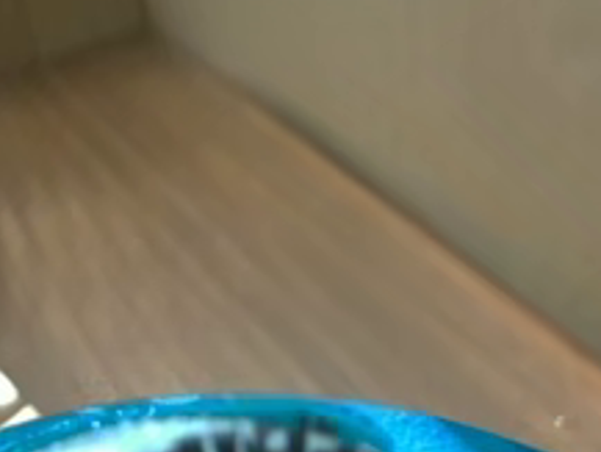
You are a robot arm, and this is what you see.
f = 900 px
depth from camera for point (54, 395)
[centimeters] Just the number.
39.6
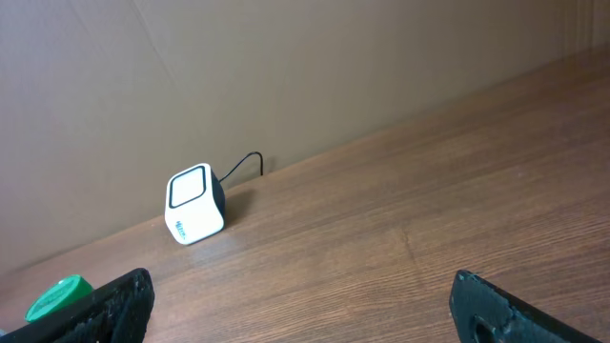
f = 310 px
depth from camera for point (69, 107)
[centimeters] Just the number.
59.7
